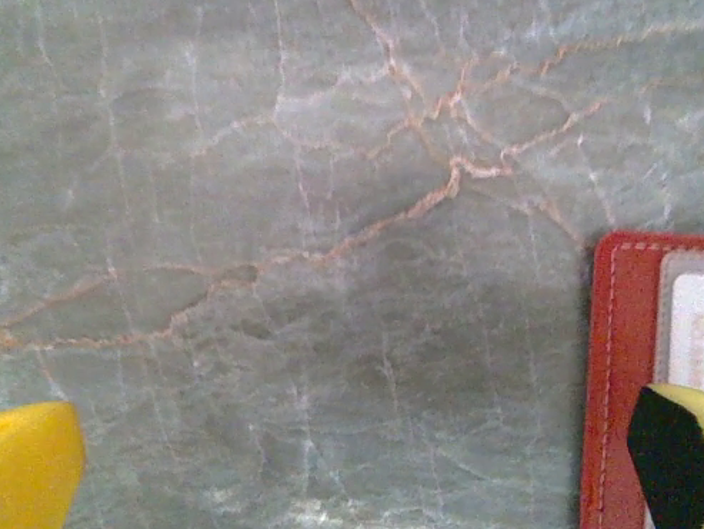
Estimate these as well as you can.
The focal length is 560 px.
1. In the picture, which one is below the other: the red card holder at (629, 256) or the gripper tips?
The gripper tips
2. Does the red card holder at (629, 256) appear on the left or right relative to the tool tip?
Right
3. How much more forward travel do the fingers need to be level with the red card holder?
43 millimetres
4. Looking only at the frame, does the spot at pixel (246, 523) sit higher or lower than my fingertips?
Lower
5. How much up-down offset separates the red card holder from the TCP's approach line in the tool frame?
Up 5 millimetres
